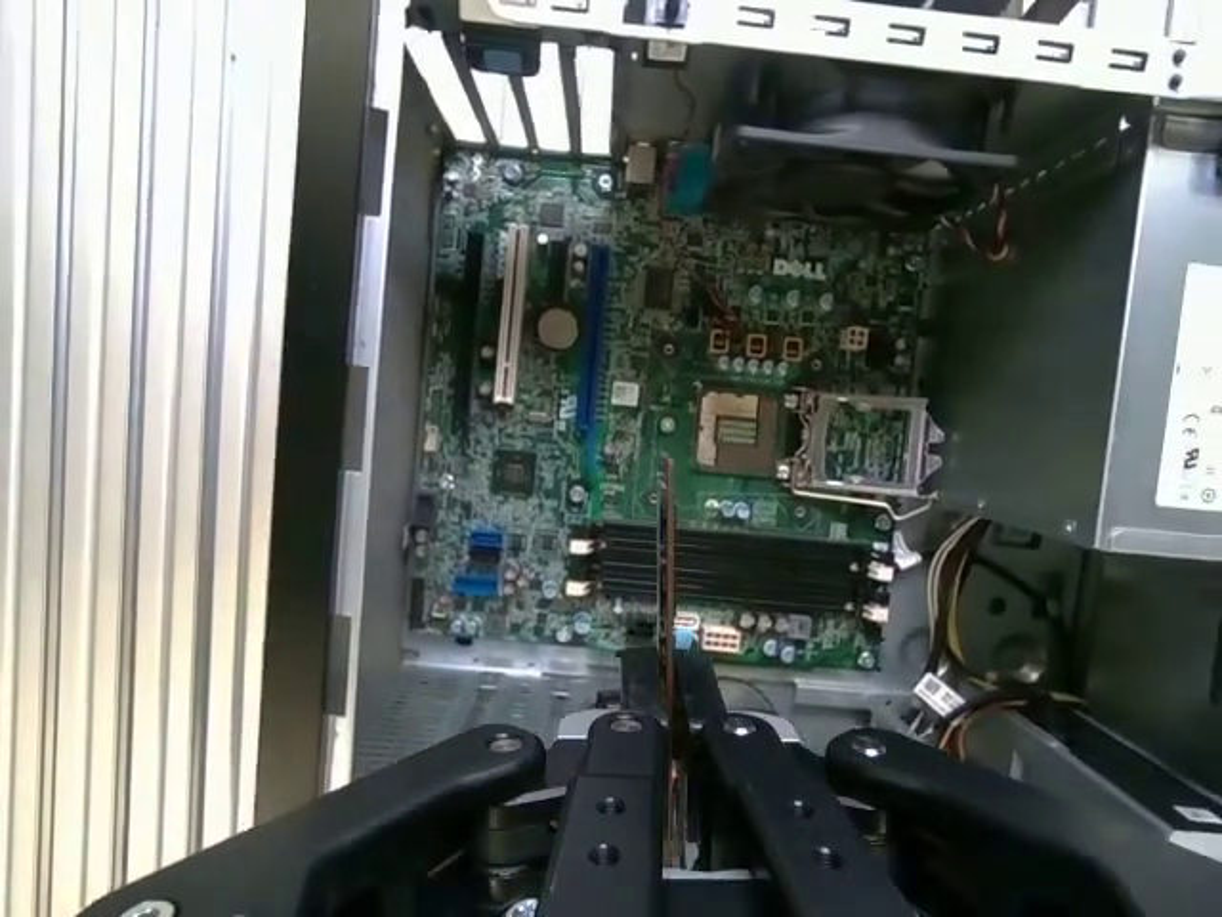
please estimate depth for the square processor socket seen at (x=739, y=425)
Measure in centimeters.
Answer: 38.3 centimeters
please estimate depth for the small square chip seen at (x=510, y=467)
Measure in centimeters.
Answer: 38.4 centimeters
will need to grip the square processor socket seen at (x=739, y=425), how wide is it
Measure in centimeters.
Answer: 4.1 centimeters
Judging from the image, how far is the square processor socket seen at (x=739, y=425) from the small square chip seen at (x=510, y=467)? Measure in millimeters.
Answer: 118 millimeters
